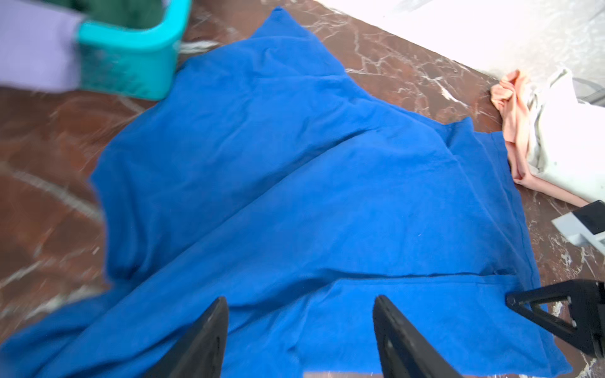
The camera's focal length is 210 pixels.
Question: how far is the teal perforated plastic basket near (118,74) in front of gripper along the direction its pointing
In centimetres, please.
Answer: 15.8

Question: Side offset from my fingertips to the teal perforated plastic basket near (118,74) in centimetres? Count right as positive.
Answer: -16.5

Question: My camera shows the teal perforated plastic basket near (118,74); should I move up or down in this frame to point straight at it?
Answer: up

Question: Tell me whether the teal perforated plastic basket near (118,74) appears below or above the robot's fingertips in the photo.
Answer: above

